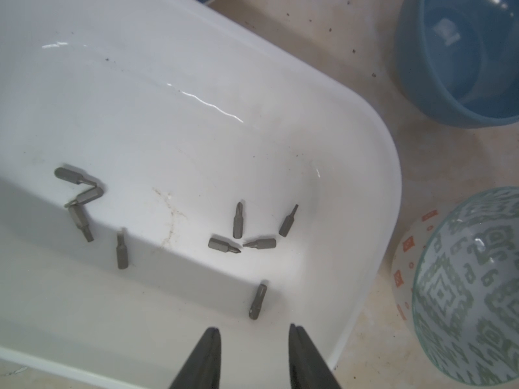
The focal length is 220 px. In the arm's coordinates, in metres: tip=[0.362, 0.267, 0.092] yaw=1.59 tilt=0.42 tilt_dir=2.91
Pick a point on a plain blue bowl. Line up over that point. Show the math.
Plain blue bowl: at (483, 54)
Spot straight below the gripper: (252, 268)
Error right in the image ≈ 0.182 m
Error up in the image ≈ 0.159 m
Image right, in the arm's axes = (cos(yaw), sin(yaw)) = (cos(1.59), sin(1.59)) = (-0.019, 1.000)
Image up, in the arm's axes = (-sin(yaw), cos(yaw)) = (-1.000, -0.019)
Move = error right · image right + error up · image up = 0.182 · (-0.019, 1.000) + 0.159 · (-1.000, -0.019) = (-0.162, 0.179) m
New position = tip + move = (0.362, 0.267) + (-0.162, 0.179) = (0.200, 0.446) m
Distance to move = √((-0.162)² + 0.179²) = 0.241 m
Lined up before moving (within 0.02 m)? 0.241 ≥ 0.02, so no
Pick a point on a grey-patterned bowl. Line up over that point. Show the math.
Grey-patterned bowl: at (492, 307)
Spot straight below the gripper: (252, 268)
Error right in the image ≈ 0.186 m
Error up in the image ≈ -0.026 m
Image right, in the arm's axes = (cos(yaw), sin(yaw)) = (cos(1.59), sin(1.59)) = (-0.019, 1.000)
Image up, in the arm's axes = (-sin(yaw), cos(yaw)) = (-1.000, -0.019)
Move = error right · image right + error up · image up = 0.186 · (-0.019, 1.000) + (-0.026) · (-1.000, -0.019) = (0.022, 0.186) m
New position = tip + move = (0.362, 0.267) + (0.022, 0.186) = (0.384, 0.453) m
Distance to move = √(0.022² + 0.186²) = 0.187 m
Lined up before moving (within 0.02 m)? 0.187 ≥ 0.02, so no
